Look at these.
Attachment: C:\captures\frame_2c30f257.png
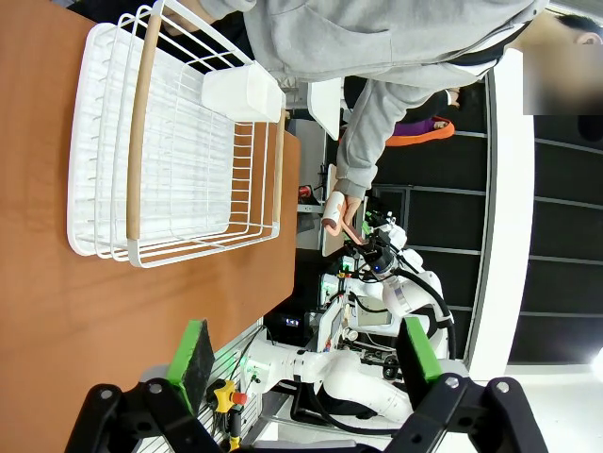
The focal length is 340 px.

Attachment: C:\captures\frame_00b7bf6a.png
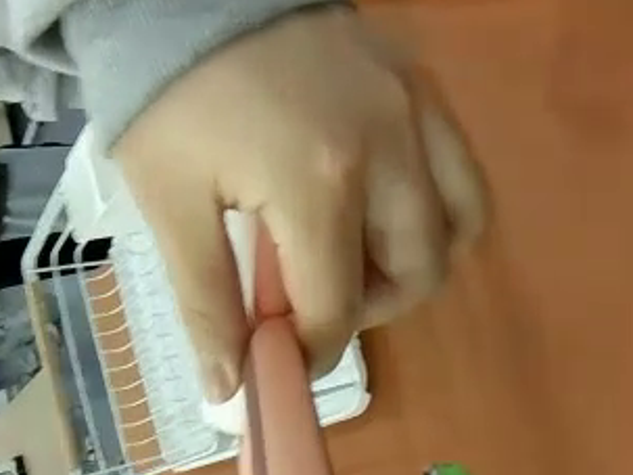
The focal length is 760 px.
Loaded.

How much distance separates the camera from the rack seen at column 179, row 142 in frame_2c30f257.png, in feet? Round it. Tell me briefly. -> Maybe 2 ft.
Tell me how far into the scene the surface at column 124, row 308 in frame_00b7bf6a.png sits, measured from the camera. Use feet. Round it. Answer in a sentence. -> Its depth is about 3 ft.
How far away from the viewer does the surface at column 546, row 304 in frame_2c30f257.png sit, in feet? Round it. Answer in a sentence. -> I'd say 10 ft.
